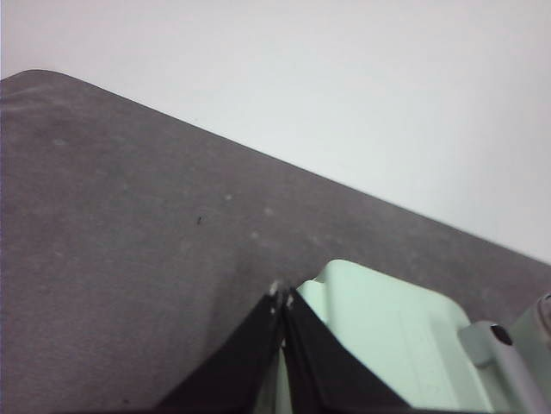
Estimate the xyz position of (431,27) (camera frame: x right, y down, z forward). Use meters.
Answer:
(0.241, -0.290, 0.633)

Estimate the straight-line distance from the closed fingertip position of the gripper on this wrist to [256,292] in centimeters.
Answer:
33.1

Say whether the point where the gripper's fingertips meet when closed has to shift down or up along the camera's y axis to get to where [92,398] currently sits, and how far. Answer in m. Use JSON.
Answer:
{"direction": "down", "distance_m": 0.112}

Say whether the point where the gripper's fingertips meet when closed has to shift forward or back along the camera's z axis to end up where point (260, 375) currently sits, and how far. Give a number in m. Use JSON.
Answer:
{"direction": "back", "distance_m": 0.042}

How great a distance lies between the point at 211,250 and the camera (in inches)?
18.57

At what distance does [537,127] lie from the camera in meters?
0.715

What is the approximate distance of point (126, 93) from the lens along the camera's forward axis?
2.311 feet

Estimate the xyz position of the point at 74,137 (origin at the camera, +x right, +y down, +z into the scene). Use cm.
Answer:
(-28.9, -9.7, 54.7)

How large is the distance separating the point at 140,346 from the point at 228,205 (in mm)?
259

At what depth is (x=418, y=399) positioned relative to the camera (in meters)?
0.296

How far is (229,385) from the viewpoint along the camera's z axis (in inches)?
2.85

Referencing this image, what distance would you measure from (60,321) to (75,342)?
0.025 m

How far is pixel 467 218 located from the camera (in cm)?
83.0

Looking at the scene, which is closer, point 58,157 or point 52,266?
point 52,266

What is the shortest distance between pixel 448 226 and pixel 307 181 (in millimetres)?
329

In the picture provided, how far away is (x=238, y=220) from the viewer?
1.788ft

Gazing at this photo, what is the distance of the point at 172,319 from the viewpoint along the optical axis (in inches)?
14.71

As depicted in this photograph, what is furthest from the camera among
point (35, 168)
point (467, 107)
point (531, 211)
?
point (531, 211)

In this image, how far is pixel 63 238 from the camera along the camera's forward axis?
1.308 feet

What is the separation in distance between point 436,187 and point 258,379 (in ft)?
2.565

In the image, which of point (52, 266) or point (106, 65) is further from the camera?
point (106, 65)

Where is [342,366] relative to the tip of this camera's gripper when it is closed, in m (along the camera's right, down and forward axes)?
(0.011, 0.002, -0.046)

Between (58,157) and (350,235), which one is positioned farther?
(350,235)

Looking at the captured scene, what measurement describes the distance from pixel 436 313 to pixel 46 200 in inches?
16.85

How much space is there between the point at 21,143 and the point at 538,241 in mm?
968

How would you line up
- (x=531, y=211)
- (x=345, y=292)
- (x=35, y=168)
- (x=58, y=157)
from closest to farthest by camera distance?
1. (x=345, y=292)
2. (x=35, y=168)
3. (x=58, y=157)
4. (x=531, y=211)

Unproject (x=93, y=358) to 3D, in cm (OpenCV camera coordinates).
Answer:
(-15.1, 12.1, 31.5)
